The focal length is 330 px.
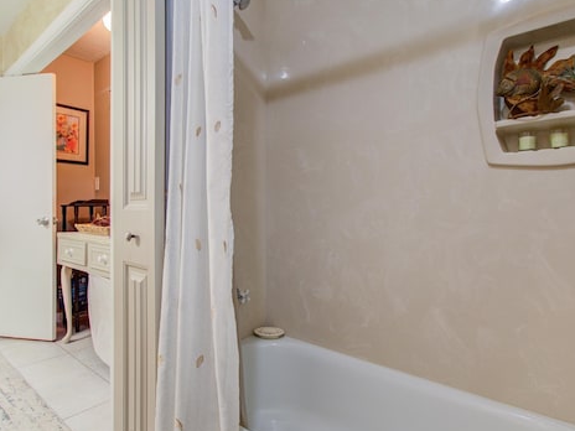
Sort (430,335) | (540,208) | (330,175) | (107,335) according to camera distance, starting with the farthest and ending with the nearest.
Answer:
(107,335) → (330,175) → (430,335) → (540,208)

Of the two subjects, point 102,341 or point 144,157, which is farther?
point 102,341

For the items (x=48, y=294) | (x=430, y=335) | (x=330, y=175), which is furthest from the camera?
(x=48, y=294)

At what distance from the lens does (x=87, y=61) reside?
3250mm

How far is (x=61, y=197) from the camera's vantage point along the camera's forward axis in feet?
10.0

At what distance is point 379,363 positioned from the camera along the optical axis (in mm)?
1451

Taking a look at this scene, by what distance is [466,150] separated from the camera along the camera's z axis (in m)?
1.24

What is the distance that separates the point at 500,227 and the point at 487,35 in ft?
2.22

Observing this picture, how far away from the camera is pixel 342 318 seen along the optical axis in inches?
60.9

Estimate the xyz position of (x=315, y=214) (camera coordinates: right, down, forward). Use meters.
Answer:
(0.13, 0.00, 1.63)

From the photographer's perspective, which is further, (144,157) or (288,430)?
(288,430)

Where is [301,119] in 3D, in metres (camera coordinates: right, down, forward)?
(0.07, -0.49, 1.67)

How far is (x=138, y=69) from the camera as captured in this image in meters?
1.14

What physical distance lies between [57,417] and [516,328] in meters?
2.14

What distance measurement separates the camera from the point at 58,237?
2.51 m

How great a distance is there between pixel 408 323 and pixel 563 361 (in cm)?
47

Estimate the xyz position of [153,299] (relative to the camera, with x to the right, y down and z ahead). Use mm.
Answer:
(-445, 275, 1058)

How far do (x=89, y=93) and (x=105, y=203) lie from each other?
4.45 feet

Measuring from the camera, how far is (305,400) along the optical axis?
155 centimetres

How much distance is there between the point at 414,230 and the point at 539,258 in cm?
40

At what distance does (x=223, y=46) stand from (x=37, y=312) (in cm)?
275

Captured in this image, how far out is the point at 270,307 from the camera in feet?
5.94

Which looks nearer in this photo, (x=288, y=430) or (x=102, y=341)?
(x=288, y=430)
